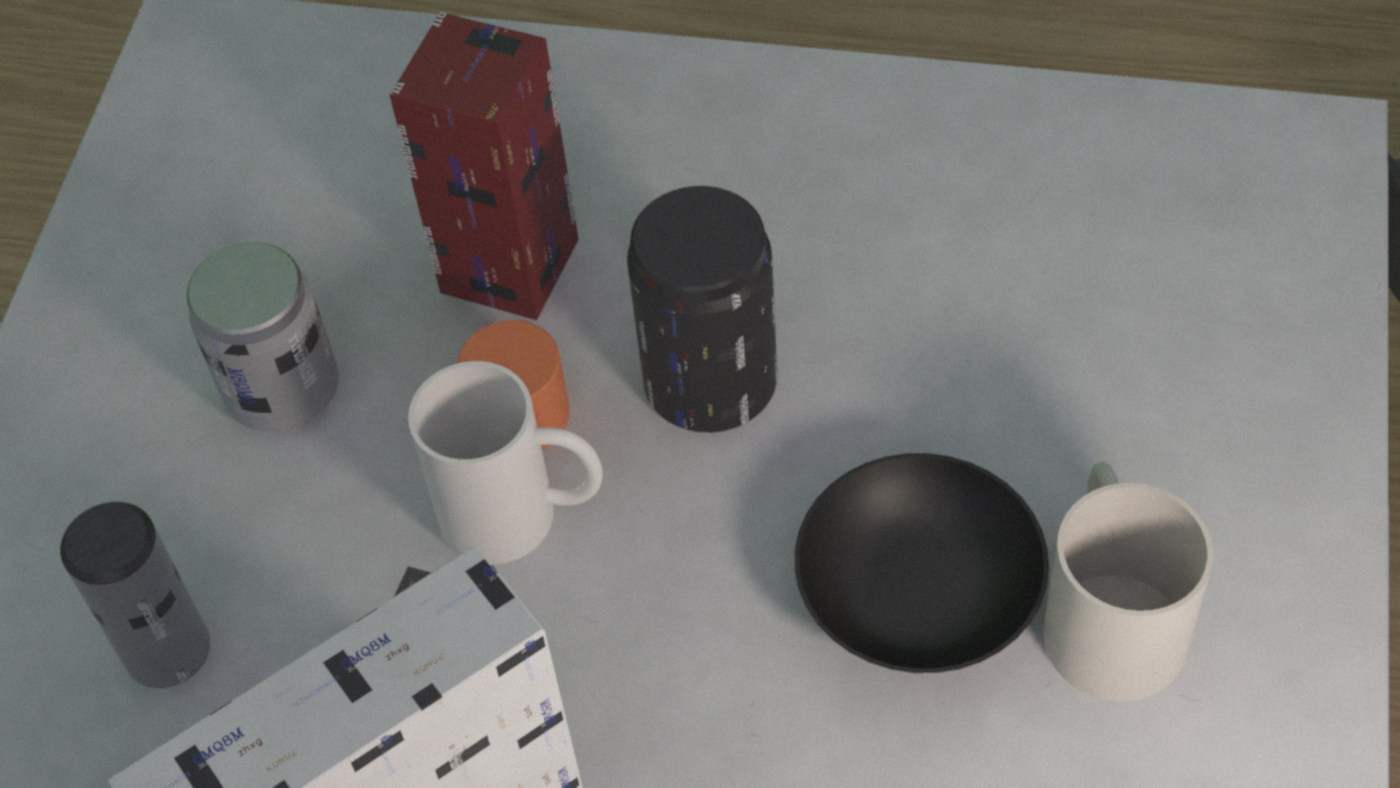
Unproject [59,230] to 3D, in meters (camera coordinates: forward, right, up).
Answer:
(1.494, -0.444, 0.113)

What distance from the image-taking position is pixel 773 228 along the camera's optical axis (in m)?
1.46

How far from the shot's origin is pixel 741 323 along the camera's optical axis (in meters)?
1.28

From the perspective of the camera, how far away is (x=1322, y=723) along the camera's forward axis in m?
1.23

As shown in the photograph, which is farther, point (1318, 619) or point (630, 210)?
point (630, 210)

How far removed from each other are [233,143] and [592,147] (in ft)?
0.84

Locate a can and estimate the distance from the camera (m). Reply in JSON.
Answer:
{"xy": [135, 593], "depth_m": 1.196}

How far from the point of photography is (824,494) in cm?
129.8

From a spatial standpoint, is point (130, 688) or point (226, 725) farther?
point (130, 688)

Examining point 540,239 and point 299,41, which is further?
point 299,41

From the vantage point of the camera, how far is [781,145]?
1.50 metres

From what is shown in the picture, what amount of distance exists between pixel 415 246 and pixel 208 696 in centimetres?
35.1

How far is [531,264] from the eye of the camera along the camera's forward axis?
138.6 centimetres

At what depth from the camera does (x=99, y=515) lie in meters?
1.20

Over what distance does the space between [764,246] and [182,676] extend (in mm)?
429

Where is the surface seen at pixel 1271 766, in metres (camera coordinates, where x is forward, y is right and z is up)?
(1.220, 0.324, -0.211)

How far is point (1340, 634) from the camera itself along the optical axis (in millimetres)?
1264

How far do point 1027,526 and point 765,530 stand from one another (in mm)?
161

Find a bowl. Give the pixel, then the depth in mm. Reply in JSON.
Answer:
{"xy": [921, 563], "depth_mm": 1302}
